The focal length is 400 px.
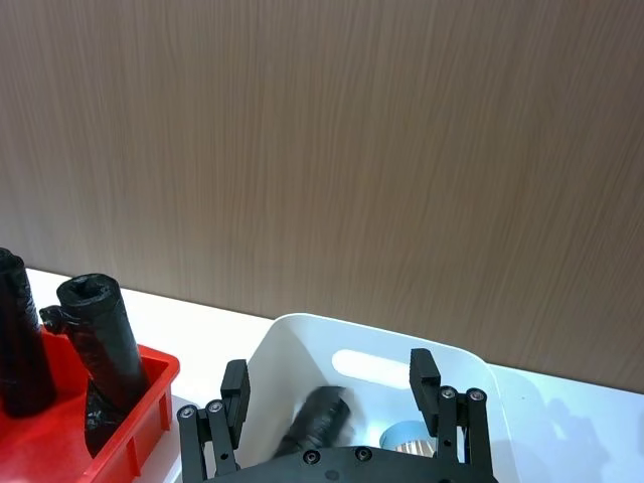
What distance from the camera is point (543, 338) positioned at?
48.3cm

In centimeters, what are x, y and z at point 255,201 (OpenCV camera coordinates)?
(-7.9, -4.9, 48.5)

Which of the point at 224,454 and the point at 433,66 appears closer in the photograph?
the point at 224,454

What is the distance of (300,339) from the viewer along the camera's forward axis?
374 millimetres

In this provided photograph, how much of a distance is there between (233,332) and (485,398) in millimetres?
424

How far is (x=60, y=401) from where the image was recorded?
38.5cm

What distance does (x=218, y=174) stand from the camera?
47.9cm

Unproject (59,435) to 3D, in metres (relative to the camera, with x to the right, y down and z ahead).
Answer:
(-0.236, 0.175, 0.355)

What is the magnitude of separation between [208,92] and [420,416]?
1.323 ft

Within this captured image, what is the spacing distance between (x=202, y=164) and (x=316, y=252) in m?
0.17

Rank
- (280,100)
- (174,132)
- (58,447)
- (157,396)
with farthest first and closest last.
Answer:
(174,132) > (280,100) > (58,447) > (157,396)

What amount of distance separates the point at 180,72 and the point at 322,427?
15.70 inches

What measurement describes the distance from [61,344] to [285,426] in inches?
9.05

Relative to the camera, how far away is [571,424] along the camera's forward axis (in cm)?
43.8

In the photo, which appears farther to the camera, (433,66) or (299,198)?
(299,198)

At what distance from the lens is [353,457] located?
4.07 inches

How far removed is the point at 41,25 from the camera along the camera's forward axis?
17.61 inches

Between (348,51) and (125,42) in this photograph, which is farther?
(125,42)

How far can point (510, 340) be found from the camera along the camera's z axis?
0.49m

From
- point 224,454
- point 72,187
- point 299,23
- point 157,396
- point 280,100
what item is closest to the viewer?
point 224,454

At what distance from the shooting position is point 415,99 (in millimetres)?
404

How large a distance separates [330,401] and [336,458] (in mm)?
293

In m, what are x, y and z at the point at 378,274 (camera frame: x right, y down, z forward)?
(0.073, 0.040, 0.493)
